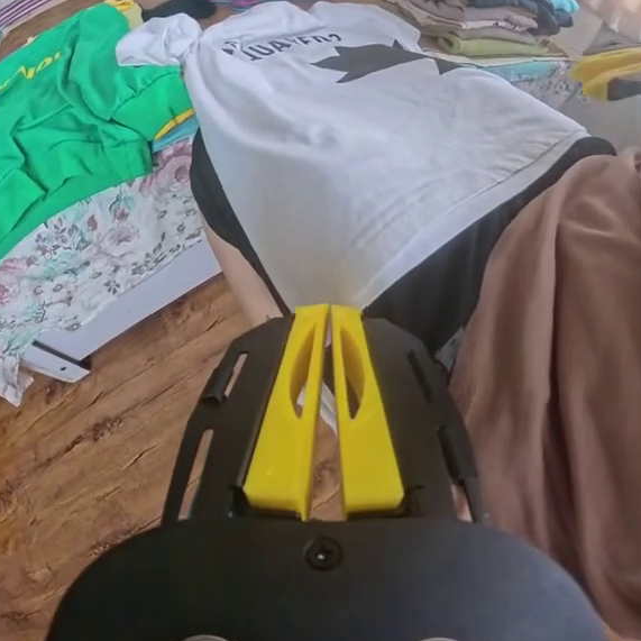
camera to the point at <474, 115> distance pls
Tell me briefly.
Looks like 0.325 m.
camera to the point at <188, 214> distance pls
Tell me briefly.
Looks like 0.660 m.
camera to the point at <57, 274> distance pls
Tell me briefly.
Looks like 0.519 m.
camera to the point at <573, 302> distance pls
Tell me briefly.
Looks like 0.166 m.
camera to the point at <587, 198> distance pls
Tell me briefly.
Looks like 0.192 m.
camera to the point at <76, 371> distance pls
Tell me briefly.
Looks like 0.879 m.
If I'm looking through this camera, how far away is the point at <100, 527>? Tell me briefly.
The depth is 0.766 m.
